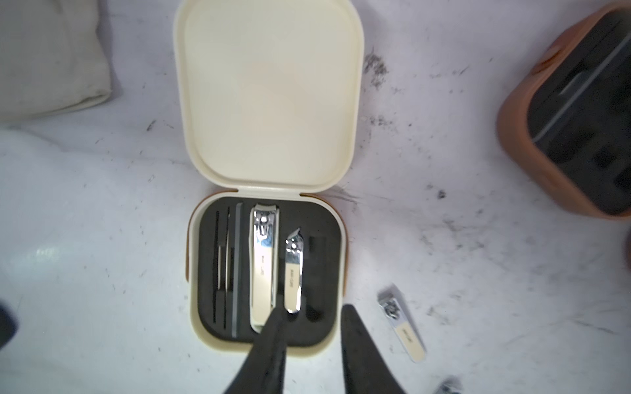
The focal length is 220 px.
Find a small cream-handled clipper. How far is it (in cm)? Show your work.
Pixel: (294, 242)
Endpoints: (293, 313), (294, 231)
Apparent span = √((294 − 293)² + (313 − 231)²) = 82 px
Actual span ≈ 5.5 cm
Distance = focal length × actual span / apparent span = 220 × 5.5 / 82 = 14.8 cm
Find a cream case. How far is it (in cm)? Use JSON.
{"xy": [270, 58], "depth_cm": 13.3}
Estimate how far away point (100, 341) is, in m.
0.176
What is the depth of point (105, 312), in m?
0.175
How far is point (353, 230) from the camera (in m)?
0.167
